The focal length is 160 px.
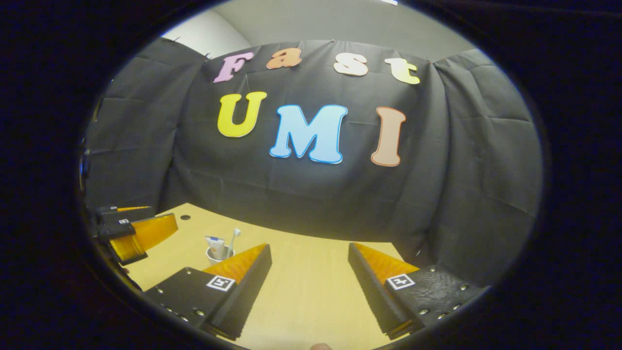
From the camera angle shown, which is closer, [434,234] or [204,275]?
[204,275]

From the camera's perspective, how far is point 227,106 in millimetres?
804

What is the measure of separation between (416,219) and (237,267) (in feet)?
2.689

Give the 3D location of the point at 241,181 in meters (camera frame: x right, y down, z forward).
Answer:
(-0.391, 0.012, 0.808)

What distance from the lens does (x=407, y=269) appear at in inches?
3.11

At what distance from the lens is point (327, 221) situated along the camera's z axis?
2.475 ft

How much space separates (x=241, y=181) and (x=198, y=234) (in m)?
0.414

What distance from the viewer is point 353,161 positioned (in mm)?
712

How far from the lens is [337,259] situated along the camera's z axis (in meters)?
0.513

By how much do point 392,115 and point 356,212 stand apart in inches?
23.12

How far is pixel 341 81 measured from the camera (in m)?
0.701

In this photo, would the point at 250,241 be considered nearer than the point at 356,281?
No

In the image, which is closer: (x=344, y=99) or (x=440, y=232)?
(x=440, y=232)

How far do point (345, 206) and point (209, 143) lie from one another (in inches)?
36.27

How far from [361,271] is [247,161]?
0.823 m

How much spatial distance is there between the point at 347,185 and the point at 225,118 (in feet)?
2.807

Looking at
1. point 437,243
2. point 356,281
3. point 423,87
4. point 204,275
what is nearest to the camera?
point 204,275

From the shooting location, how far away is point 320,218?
75.9 cm

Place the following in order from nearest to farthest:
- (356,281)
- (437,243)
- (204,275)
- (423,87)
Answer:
1. (204,275)
2. (356,281)
3. (437,243)
4. (423,87)

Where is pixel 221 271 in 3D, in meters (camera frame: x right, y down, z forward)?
(-0.063, 0.072, 0.076)

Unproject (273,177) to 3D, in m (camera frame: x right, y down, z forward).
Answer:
(-0.197, -0.012, 0.780)

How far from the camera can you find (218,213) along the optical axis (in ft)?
2.765

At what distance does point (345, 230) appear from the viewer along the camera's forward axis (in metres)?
0.745
